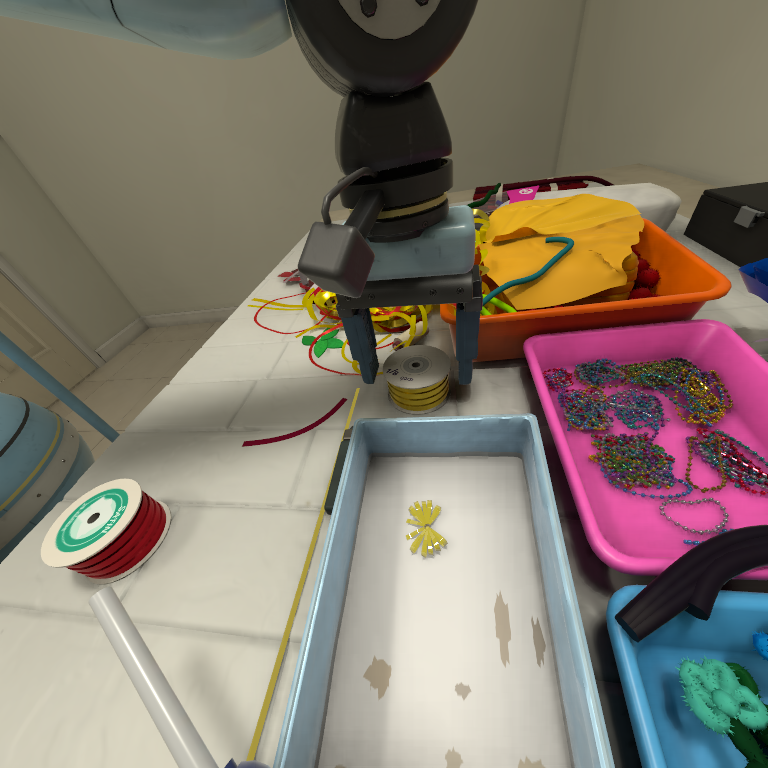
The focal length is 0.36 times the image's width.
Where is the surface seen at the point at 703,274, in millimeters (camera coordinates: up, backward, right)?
(100, -278, 290)

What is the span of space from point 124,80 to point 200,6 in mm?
2142

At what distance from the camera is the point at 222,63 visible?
4.398 ft

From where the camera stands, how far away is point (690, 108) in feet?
2.271

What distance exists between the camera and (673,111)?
74.1 cm

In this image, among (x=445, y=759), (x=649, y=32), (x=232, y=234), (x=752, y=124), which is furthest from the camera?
(x=232, y=234)

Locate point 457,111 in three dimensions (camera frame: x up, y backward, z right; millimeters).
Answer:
(1215, -1362, 328)

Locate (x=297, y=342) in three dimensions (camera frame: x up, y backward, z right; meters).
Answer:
(0.056, -0.415, -0.117)

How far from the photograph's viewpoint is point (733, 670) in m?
0.122

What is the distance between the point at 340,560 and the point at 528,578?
10.8 centimetres

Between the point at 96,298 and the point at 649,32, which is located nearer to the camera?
the point at 649,32

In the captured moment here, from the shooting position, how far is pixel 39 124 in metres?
1.569

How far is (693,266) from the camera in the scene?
0.290 metres

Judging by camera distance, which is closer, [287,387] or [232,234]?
[287,387]

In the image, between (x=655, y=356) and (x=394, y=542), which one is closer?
(x=394, y=542)

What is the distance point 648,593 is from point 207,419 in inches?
14.27

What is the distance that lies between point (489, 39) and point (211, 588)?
1.883 metres

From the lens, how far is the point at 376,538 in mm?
204

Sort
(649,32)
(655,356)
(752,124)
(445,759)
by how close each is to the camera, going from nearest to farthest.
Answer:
(445,759) → (655,356) → (752,124) → (649,32)

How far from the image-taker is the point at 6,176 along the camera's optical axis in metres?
1.635

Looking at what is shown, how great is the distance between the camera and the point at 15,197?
166.7 centimetres

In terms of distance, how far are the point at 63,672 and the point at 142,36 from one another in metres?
0.333

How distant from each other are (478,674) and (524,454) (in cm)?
12.6
